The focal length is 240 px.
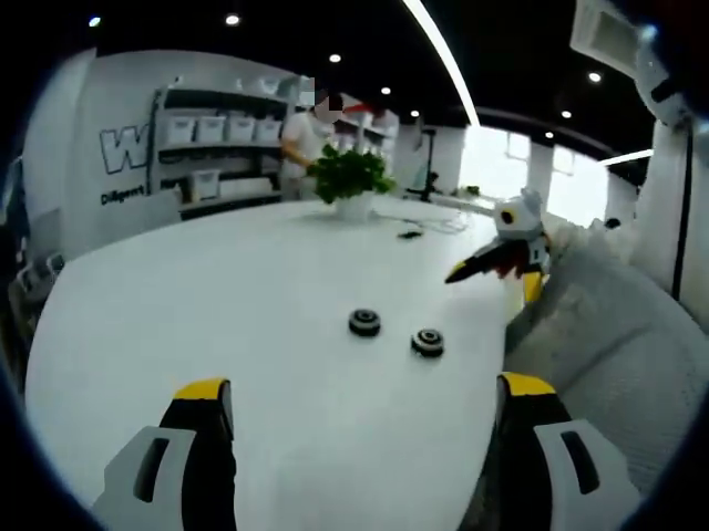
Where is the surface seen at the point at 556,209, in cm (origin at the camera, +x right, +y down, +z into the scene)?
(431.6, -137.4, 370.6)

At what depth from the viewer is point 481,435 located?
0.475ft

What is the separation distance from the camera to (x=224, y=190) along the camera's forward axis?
0.921 metres

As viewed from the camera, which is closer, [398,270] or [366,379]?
[366,379]

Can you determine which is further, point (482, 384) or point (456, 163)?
point (456, 163)

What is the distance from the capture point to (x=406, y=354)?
0.756ft

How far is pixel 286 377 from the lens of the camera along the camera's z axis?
0.600ft

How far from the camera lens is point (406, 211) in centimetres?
91.6

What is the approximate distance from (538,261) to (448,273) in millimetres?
183

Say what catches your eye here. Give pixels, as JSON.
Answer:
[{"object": "wall", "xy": [110, 121]}]

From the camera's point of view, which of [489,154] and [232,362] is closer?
[232,362]

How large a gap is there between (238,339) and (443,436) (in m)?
0.211

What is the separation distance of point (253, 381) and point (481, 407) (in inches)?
8.15

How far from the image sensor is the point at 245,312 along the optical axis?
249mm

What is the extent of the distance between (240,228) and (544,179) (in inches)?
223.21

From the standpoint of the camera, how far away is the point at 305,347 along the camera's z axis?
0.219 m

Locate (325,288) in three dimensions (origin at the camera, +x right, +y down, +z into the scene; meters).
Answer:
(-0.049, 0.022, 0.323)

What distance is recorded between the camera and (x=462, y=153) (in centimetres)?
439.0
